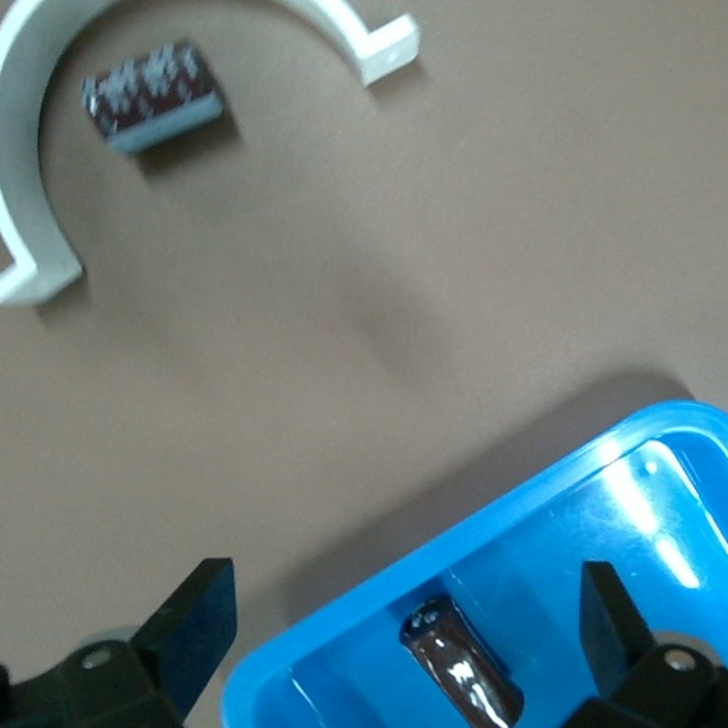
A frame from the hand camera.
Question: In a vertically flipped version of this photo, is the white curved bracket on the left or right?
Answer: Left

Question: Turning the picture 90 degrees anticlockwise into portrait, which half would hold the white curved bracket, the bottom or top?
Answer: Bottom

